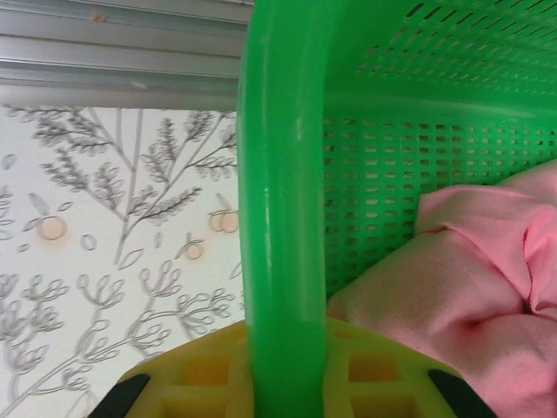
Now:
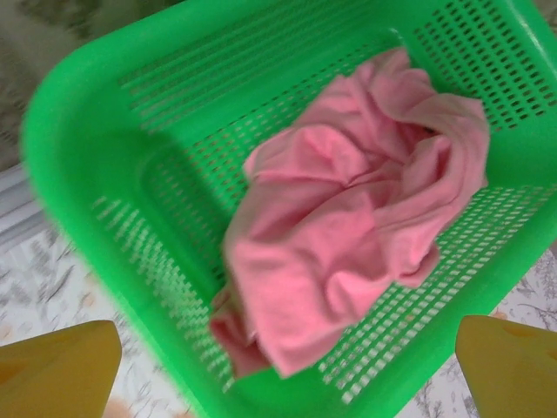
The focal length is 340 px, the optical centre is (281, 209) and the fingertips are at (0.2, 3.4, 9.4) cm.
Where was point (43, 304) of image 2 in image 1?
[133, 221]
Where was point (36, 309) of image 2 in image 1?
[122, 223]
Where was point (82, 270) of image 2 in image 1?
[209, 201]
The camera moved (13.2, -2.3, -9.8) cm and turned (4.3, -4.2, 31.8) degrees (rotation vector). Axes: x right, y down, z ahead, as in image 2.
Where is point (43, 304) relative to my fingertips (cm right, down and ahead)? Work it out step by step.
In image 1: (133, 221)
Lens distortion: small
Corrected for the turn = (133, 221) rotated by (-4.3, 4.2, -31.8) degrees = (193, 314)
Parallax in x = 193 - 43 = 150 px
Pixels from centre = 193 - 281 = -88 px
Depth = (focal length * move right - pixels from centre * move ahead) / parallax = (340 * 13.2 - (-88) * (-9.8)) / 150 = (4488 - 862.4) / 150 = 3625.6 / 150 = 24.2 cm
Right of the camera ~ -17.1 cm
Down from the camera ~ 6.8 cm
From the fingertips = (right, down, depth) - fingertips = (-17.1, 6.8, 24.2) - (0.2, 3.4, 9.4) = (-17.3, 3.4, 14.8) cm
Between the fingers? no
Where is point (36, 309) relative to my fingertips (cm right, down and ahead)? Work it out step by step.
In image 1: (122, 223)
Lens distortion: small
Corrected for the turn = (122, 223) rotated by (-4.3, 4.2, -31.8) degrees = (185, 321)
Parallax in x = 185 - 36 = 149 px
Pixels from centre = 185 - 281 = -96 px
Depth = (focal length * move right - pixels from centre * move ahead) / parallax = (340 * 13.2 - (-96) * (-9.8)) / 149 = (4488 - 940.8) / 149 = 3547.2 / 149 = 23.8 cm
Right of the camera ~ -17.4 cm
Down from the camera ~ 7.1 cm
From the fingertips = (right, down, depth) - fingertips = (-17.4, 7.1, 23.8) - (0.2, 3.4, 9.4) = (-17.6, 3.7, 14.4) cm
Between the fingers? no
